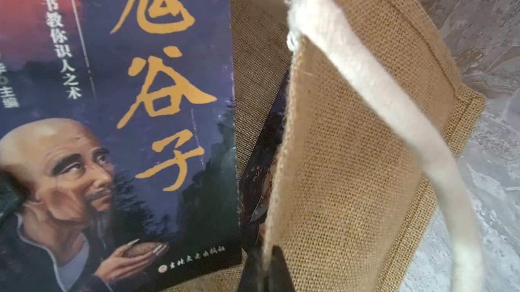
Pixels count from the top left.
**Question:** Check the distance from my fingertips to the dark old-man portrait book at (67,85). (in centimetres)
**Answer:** roughly 9.7 centimetres

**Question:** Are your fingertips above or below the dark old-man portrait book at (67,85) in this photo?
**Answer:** below

